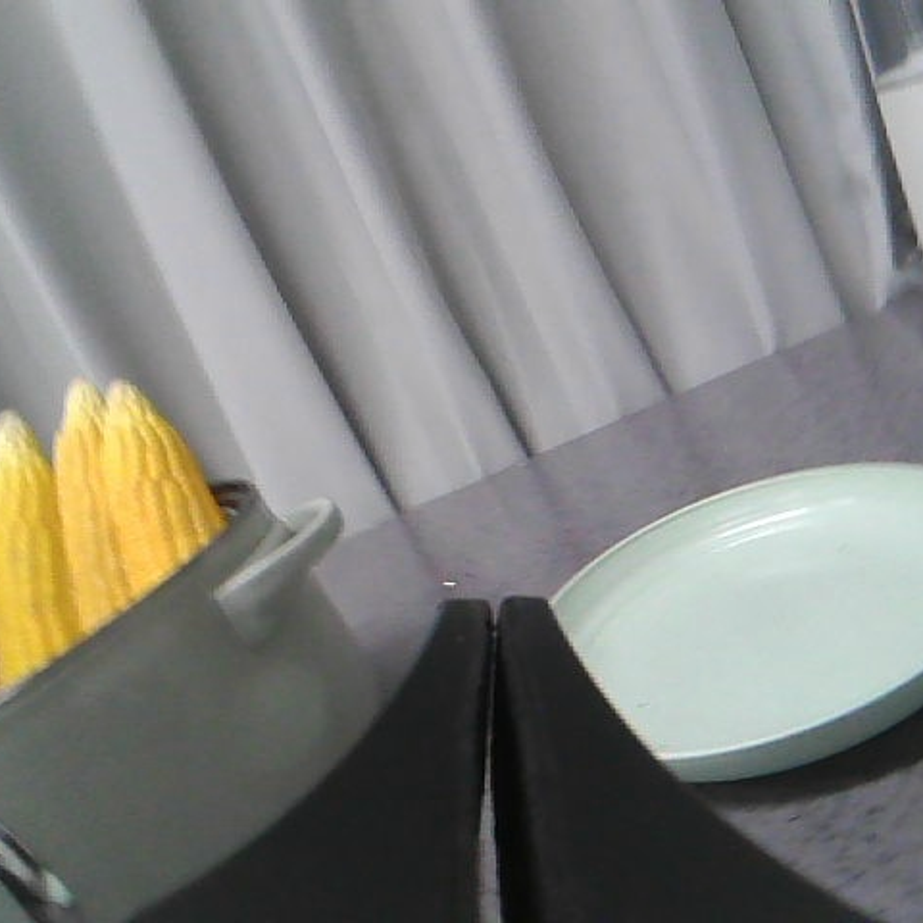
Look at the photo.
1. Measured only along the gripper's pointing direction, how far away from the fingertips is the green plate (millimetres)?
The green plate: 228mm.
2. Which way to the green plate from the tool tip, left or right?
It's right for the green plate.
